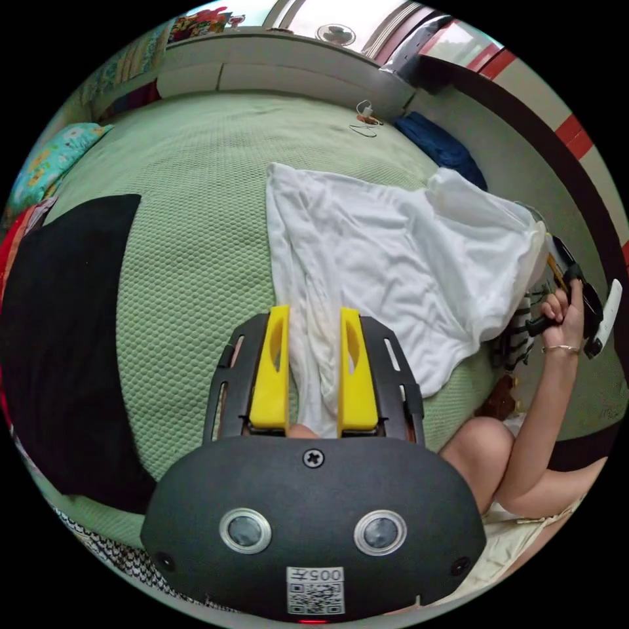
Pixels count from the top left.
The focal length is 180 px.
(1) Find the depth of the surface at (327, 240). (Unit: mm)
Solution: 282 millimeters
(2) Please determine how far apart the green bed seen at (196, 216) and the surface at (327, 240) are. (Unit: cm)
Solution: 21.3 centimeters
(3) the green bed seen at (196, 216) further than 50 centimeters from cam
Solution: no
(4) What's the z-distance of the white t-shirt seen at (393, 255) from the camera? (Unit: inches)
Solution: 12.1 inches
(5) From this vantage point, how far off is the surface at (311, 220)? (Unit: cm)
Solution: 28.4 centimeters
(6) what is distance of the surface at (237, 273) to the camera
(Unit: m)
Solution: 0.221 meters
